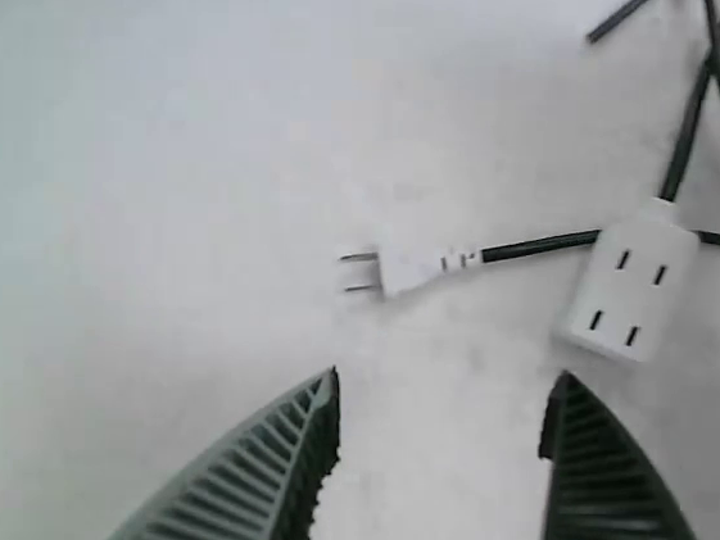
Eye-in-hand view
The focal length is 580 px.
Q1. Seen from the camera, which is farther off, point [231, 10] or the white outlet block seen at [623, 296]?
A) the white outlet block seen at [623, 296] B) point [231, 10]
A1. B

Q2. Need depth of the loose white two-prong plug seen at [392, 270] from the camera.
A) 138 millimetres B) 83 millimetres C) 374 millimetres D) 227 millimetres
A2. D

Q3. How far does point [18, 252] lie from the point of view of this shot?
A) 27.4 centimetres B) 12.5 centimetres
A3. A

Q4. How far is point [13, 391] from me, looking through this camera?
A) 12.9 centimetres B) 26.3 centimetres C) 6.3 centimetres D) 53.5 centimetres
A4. B

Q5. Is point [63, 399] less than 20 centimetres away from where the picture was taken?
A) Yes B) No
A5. B

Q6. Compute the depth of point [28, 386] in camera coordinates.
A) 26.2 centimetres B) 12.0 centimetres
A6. A

